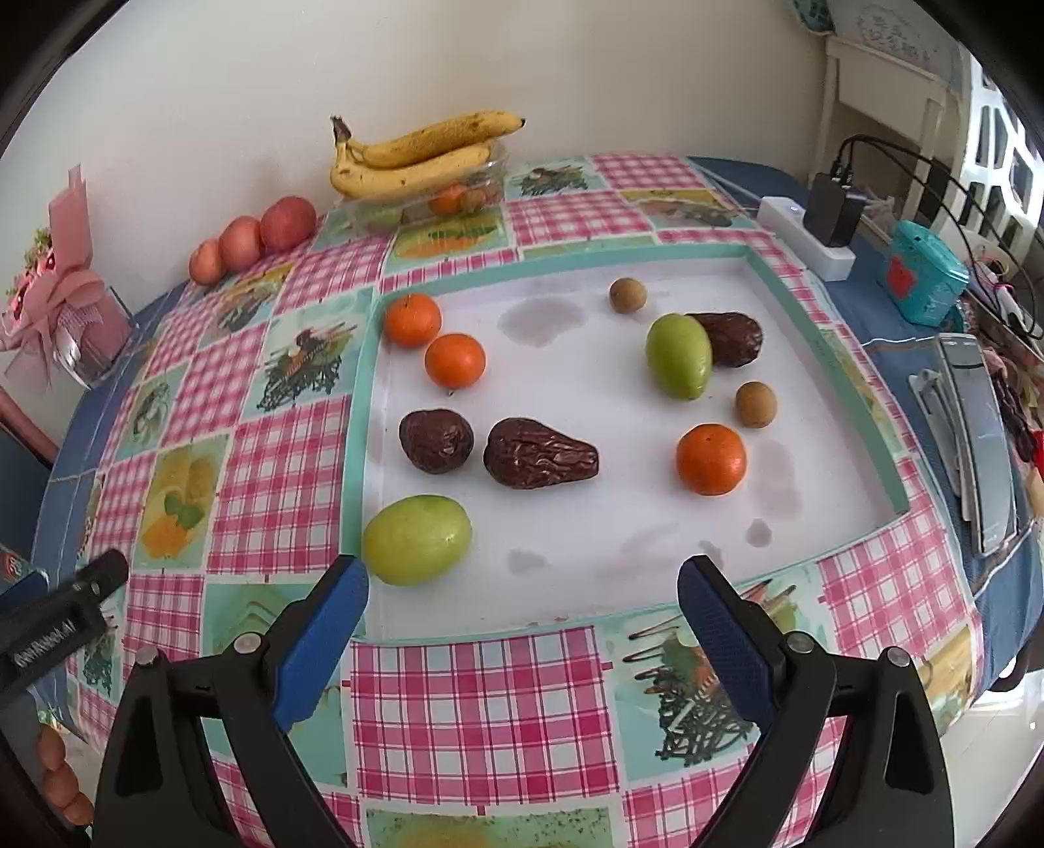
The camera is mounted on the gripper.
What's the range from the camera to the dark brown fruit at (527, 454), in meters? Approximately 0.182 meters.
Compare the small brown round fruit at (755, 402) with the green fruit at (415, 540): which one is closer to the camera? The green fruit.
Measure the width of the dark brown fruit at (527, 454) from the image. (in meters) Approximately 0.030 meters.
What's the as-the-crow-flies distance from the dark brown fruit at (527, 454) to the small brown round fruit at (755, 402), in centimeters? Approximately 12.8 centimeters.
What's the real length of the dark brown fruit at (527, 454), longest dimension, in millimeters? Approximately 54 millimeters.
